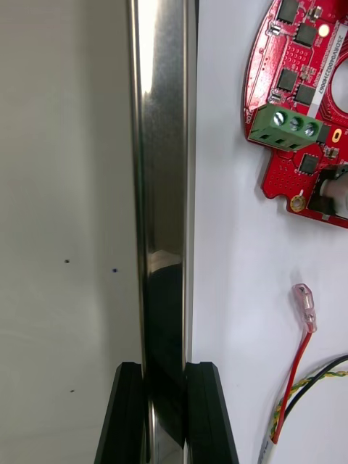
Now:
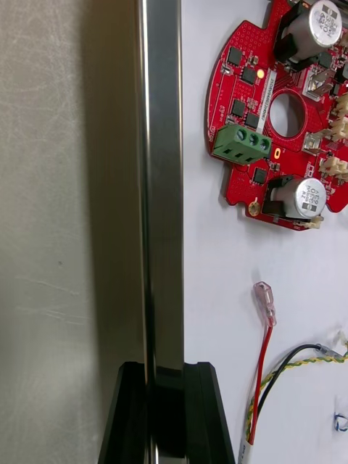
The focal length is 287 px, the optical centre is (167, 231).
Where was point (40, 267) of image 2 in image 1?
out of view
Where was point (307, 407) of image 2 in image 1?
out of view
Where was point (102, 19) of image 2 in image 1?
out of view
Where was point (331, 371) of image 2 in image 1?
out of view
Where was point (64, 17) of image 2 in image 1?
out of view
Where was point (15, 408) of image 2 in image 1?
out of view
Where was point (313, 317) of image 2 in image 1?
out of view
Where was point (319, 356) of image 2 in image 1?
out of view
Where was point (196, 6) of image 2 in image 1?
out of view
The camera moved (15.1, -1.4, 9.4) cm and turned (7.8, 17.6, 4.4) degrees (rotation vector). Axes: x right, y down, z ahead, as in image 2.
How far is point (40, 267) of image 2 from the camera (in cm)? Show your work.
Same point in image 1: out of view, so can't triangulate
Estimated depth ~ 9.1 cm
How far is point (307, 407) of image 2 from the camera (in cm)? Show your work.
Same point in image 1: out of view, so can't triangulate
Estimated depth ~ 17.4 cm
